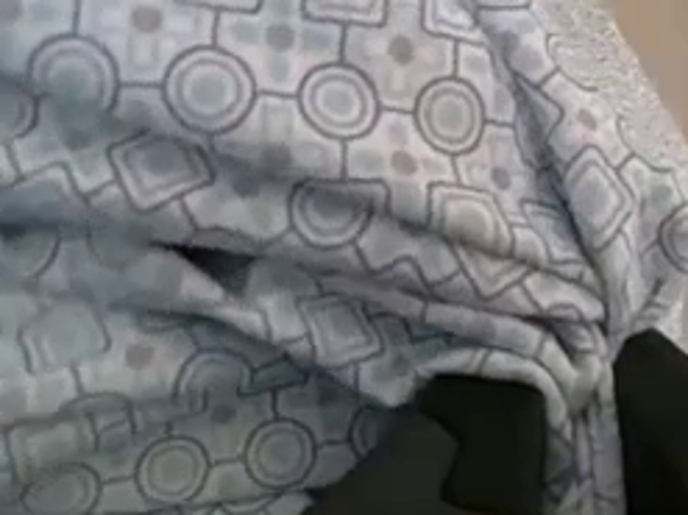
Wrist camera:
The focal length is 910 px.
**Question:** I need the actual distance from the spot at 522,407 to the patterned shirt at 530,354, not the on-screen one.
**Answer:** 1.1 cm.

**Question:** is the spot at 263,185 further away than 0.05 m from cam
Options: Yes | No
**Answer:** Yes

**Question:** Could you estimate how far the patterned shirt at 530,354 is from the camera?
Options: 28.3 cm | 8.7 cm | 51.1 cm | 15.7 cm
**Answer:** 8.7 cm

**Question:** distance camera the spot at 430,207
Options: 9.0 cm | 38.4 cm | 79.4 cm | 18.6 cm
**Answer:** 9.0 cm

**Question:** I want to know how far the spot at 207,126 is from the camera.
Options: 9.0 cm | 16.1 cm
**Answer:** 9.0 cm

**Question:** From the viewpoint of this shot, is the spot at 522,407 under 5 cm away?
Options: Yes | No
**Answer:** No

